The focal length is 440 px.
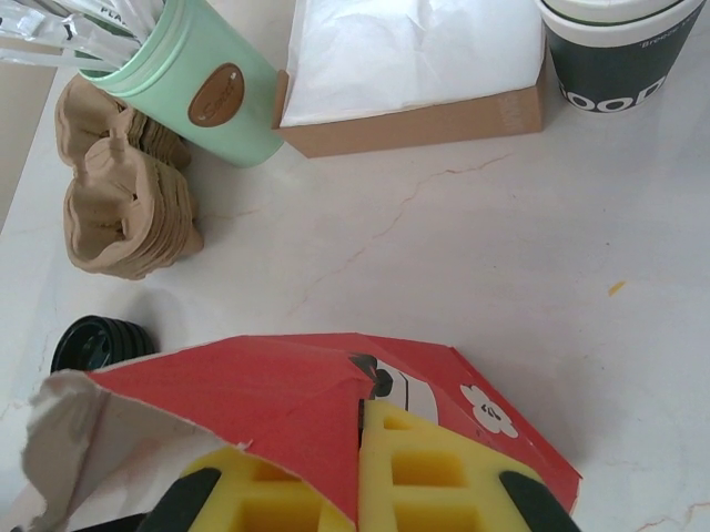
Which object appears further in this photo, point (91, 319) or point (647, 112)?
point (91, 319)

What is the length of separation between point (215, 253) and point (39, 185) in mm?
376

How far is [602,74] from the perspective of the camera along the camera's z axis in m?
0.25

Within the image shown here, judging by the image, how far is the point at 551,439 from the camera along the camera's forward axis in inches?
10.78

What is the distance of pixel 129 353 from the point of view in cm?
40.7

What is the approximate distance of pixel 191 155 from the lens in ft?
1.59

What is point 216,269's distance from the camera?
16.95 inches

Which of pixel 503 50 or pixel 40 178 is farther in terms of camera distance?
pixel 40 178

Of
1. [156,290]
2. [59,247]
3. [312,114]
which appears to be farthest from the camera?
[59,247]

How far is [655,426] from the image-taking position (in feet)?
0.83

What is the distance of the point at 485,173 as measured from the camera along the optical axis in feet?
1.08

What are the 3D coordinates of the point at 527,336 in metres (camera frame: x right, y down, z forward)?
(0.118, 0.047, 0.293)

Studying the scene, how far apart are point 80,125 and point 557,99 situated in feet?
1.46

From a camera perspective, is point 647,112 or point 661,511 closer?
point 661,511

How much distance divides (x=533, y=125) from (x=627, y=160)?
0.215ft

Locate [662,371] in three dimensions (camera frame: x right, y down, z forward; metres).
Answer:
(0.184, 0.063, 0.255)

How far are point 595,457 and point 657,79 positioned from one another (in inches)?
9.13

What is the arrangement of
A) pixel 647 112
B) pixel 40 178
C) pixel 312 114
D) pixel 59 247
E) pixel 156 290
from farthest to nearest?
pixel 40 178
pixel 59 247
pixel 156 290
pixel 312 114
pixel 647 112

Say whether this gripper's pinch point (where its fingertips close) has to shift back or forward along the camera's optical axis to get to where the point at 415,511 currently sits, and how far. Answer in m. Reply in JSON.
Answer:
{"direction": "back", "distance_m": 0.036}

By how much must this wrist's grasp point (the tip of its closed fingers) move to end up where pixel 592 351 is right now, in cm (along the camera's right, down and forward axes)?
(15.0, 2.1, 18.0)

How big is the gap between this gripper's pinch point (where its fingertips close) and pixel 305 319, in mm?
282

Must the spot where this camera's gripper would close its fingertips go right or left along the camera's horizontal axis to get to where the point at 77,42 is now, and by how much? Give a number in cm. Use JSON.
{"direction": "left", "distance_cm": 16.7}

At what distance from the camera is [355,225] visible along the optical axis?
371 millimetres

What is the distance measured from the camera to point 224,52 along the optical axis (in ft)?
1.11

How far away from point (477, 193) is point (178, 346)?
317 millimetres

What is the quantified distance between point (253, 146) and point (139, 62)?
0.415ft

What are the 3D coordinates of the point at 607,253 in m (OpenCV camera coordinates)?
(0.166, -0.008, 0.282)
